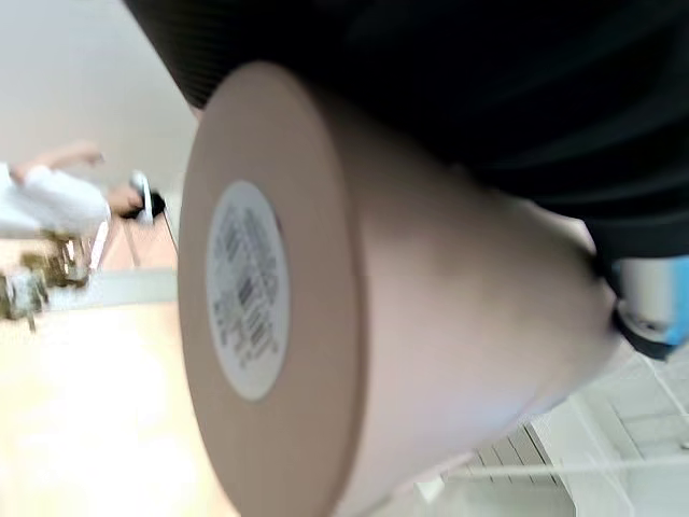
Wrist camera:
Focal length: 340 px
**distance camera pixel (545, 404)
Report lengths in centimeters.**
9 centimeters, roughly.

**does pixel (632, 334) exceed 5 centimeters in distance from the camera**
Yep

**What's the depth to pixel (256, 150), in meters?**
It's roughly 0.06 meters from the lens.

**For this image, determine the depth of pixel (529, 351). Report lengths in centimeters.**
About 8 centimeters from the camera.

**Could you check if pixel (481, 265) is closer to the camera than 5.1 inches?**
Yep

